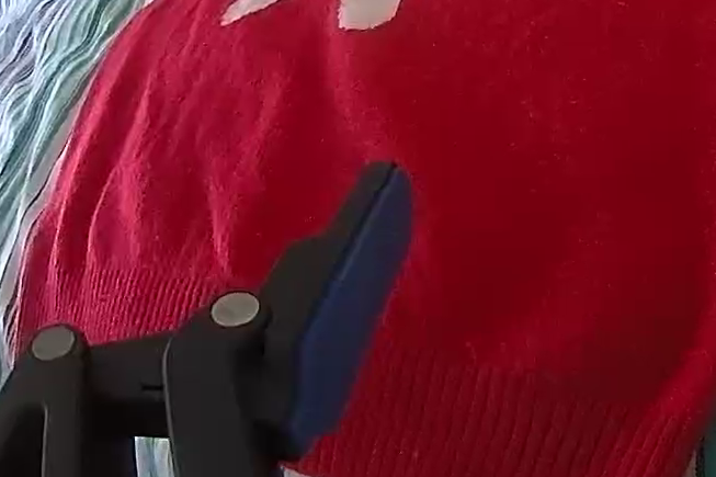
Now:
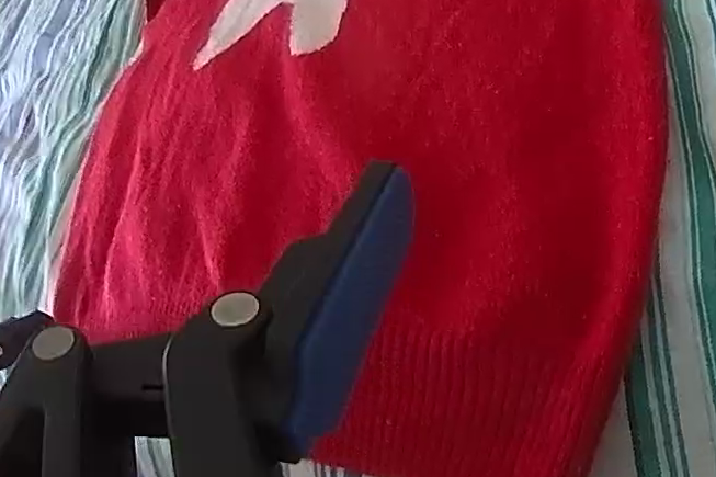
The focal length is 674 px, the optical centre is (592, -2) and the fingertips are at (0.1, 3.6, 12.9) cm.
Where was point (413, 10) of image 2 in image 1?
[490, 4]
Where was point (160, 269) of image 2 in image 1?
[158, 235]
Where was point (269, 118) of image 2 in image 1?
[306, 93]
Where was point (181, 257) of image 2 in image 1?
[185, 227]
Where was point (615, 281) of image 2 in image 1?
[707, 334]
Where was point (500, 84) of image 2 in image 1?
[588, 102]
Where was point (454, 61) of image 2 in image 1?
[535, 68]
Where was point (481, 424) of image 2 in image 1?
[531, 470]
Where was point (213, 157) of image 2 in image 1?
[235, 124]
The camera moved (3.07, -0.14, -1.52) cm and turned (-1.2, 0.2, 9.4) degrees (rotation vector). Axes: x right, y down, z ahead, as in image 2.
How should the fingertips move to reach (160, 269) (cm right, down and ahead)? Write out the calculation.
Match in image 1: (158, 235)
Lens distortion: too large to triangulate
Depth by eye ≈ 21.9 cm
Right of the camera ≈ -17.8 cm
Down from the camera ≈ 11.1 cm
Offset = (right, down, depth) − fingertips = (-17.8, 11.1, 21.9) − (0.1, 3.6, 12.9) = (-17.9, 7.5, 9.0) cm
Would the fingertips close on that exact spot? no
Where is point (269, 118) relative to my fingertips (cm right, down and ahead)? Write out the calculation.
Match in image 1: (306, 93)
Lens distortion: too large to triangulate
Depth by eye ≈ 24.2 cm
Right of the camera ≈ -12.8 cm
Down from the camera ≈ 4.8 cm
Offset = (right, down, depth) − fingertips = (-12.8, 4.8, 24.2) − (0.1, 3.6, 12.9) = (-12.9, 1.2, 11.3) cm
Would the fingertips close on that exact spot? no
